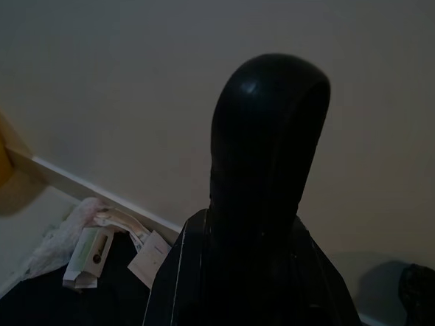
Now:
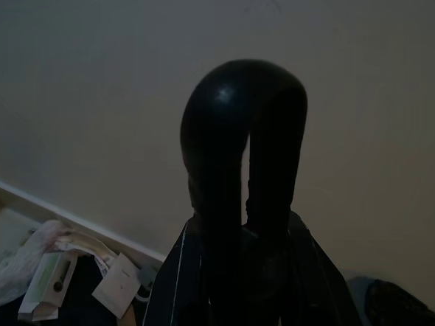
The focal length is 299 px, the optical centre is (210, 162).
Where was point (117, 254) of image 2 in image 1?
[150, 231]
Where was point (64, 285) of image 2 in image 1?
[102, 257]
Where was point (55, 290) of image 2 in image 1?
[94, 261]
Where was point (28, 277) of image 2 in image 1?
[70, 249]
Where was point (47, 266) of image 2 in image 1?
[87, 239]
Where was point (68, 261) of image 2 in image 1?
[105, 236]
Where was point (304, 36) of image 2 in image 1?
[344, 9]
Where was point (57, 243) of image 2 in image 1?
[95, 219]
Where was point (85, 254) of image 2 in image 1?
[121, 230]
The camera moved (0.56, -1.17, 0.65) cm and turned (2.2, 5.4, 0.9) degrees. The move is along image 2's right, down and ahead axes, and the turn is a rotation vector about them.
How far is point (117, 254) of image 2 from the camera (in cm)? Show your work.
Match in image 1: (150, 231)
Lens distortion: small
Without the rotation = (150, 231) rotated by (-2.2, -5.4, -0.9) degrees = (121, 246)
Parallax in y = 246 - 254 = -8 px, too small to triangulate
Depth by eye ~ 56.5 cm
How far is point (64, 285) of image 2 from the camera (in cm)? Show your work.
Match in image 1: (102, 257)
Lens distortion: small
Without the rotation = (102, 257) rotated by (-2.2, -5.4, -0.9) degrees = (69, 276)
Parallax in y = 276 - 285 = -9 px, too small to triangulate
Depth by eye ~ 51.6 cm
